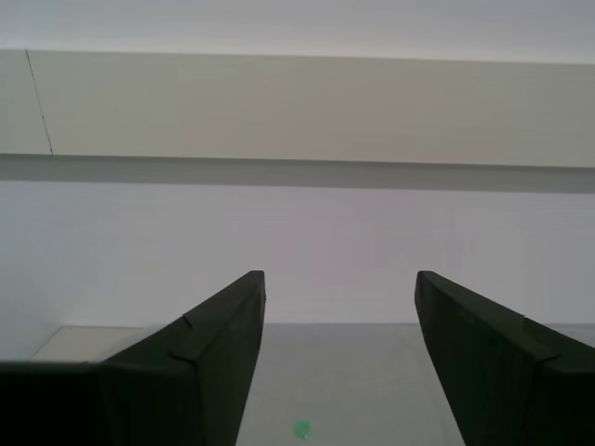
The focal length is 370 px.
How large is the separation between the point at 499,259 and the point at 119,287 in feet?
2.01

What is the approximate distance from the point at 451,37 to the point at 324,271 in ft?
1.19

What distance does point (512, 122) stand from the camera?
0.44 m

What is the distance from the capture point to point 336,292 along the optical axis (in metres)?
0.60

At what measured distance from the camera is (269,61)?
41.5cm

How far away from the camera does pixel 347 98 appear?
430mm

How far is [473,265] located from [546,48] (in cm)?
31.4

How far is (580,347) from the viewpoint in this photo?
0.06 metres

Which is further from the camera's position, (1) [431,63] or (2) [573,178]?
(2) [573,178]

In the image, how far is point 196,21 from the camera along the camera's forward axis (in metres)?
0.43

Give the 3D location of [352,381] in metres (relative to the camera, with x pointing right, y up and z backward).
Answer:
(0.066, -0.214, -0.500)

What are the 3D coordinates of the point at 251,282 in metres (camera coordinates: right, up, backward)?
(-0.014, -0.015, -0.095)

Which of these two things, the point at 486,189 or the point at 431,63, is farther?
the point at 486,189

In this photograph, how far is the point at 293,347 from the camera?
0.56 meters

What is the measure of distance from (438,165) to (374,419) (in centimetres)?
34.6

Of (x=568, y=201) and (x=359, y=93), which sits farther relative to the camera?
(x=568, y=201)

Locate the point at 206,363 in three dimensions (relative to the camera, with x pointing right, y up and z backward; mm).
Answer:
(-17, -23, -61)

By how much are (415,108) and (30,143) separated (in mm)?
477

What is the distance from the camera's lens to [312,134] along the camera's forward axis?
1.465 ft

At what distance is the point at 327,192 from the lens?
0.53 meters

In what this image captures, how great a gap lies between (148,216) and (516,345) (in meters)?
0.55
